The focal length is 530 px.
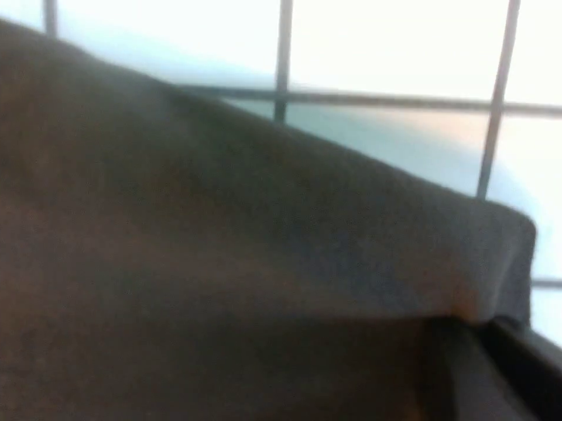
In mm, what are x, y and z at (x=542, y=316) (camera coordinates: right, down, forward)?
(63, 25, 128)

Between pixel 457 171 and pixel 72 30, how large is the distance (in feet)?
0.281

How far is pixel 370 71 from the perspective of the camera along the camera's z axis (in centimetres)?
11.1

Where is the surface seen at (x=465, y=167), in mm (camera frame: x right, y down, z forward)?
(40, -9, 118)

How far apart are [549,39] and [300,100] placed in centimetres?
5.3

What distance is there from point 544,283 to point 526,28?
2.27 inches

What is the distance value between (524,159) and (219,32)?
0.233 feet

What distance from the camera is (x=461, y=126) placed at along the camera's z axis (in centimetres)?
11.5

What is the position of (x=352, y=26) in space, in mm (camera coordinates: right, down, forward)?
(14, -37, 109)

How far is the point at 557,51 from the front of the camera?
11.2 centimetres

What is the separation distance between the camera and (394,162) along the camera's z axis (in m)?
0.117

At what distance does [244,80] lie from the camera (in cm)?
11.1

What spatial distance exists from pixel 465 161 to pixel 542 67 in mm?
24

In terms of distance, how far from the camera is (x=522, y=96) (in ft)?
0.374

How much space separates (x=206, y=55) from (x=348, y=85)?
0.030 meters

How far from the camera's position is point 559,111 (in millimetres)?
115

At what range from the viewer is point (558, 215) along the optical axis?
0.122 m

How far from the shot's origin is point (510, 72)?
0.113m
